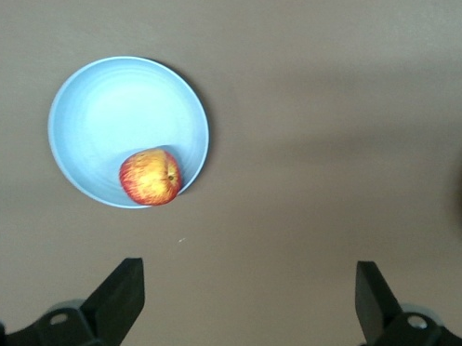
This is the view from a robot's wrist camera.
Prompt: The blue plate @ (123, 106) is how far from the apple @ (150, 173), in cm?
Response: About 10.3 centimeters, straight-line.

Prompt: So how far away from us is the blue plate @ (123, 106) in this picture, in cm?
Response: Maybe 47.3 centimeters.

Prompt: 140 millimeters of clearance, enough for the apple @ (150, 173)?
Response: yep

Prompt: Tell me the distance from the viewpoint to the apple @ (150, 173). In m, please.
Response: Around 0.440 meters.

